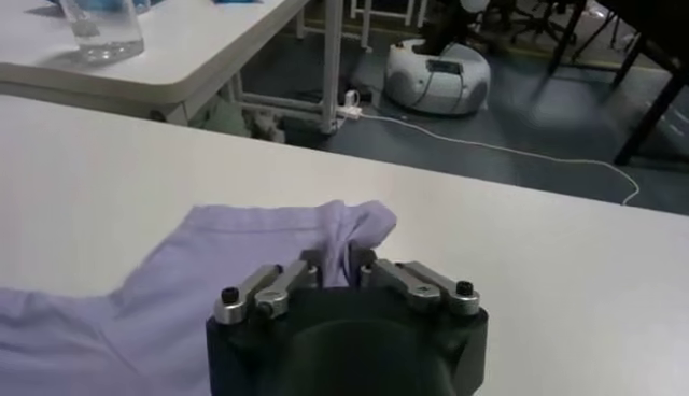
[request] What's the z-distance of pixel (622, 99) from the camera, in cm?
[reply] Roughly 237.4 cm from the viewpoint.
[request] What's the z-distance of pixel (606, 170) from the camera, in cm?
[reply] Roughly 174.9 cm from the viewpoint.
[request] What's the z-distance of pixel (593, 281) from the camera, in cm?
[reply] Roughly 23.8 cm from the viewpoint.
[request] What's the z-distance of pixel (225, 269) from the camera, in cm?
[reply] Roughly 24.8 cm from the viewpoint.
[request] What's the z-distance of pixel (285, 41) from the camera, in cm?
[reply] Roughly 251.5 cm from the viewpoint.
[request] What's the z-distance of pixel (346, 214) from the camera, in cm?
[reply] Roughly 26.8 cm from the viewpoint.
